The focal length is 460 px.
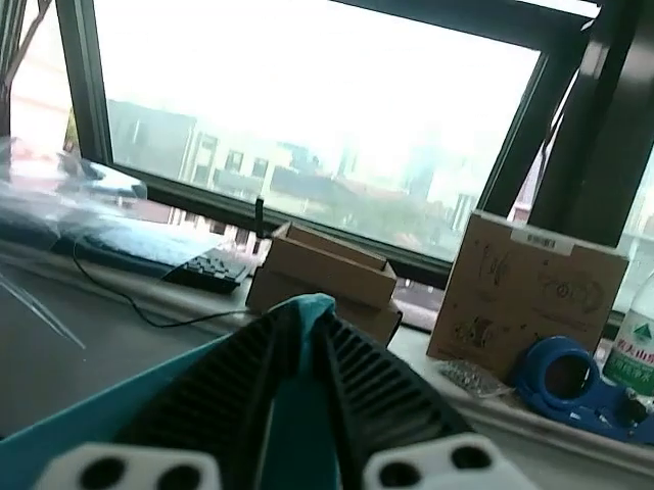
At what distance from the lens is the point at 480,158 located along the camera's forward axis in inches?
34.97

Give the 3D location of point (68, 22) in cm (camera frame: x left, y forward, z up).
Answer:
(48.1, 81.0, 39.1)

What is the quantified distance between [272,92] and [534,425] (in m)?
0.726

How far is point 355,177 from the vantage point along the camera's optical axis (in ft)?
3.015

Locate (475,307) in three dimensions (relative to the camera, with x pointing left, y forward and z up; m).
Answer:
(-0.173, 0.600, -0.082)

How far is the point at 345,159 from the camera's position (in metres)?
0.916

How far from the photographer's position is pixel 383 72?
875 millimetres

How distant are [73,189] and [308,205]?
1.351 ft

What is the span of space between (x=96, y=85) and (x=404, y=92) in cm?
58.5

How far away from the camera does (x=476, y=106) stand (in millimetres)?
869

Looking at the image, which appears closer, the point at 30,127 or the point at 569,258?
the point at 569,258

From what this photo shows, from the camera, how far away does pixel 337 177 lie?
923mm

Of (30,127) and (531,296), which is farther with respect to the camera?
(30,127)

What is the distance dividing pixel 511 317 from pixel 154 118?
0.774 m

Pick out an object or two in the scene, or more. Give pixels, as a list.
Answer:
- shirt (298, 409)

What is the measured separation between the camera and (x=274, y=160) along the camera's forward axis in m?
0.931

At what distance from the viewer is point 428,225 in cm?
91.6
